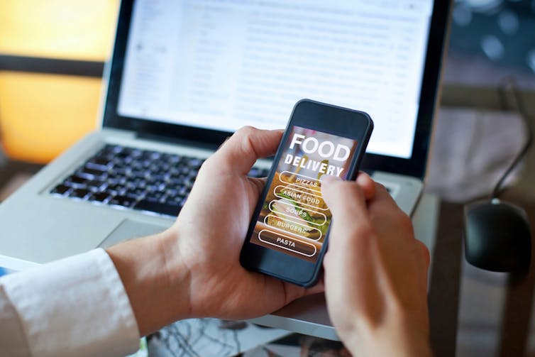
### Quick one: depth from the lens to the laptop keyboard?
Around 690 mm.

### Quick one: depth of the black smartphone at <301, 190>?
Around 559 mm.

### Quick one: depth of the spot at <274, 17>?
Around 708 mm.

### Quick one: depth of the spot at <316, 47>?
Around 697 mm.

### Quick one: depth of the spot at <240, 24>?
Around 718 mm.

